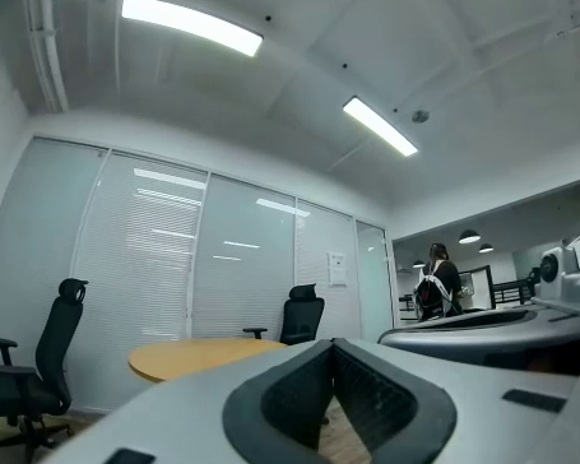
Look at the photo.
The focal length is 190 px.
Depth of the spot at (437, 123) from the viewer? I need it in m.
2.26 meters
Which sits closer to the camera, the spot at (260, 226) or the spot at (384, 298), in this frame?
the spot at (260, 226)
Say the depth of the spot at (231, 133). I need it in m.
2.31 meters
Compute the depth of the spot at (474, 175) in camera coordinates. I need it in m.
2.07 meters
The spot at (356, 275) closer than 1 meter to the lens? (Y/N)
N
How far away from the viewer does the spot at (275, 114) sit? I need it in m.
2.62 meters
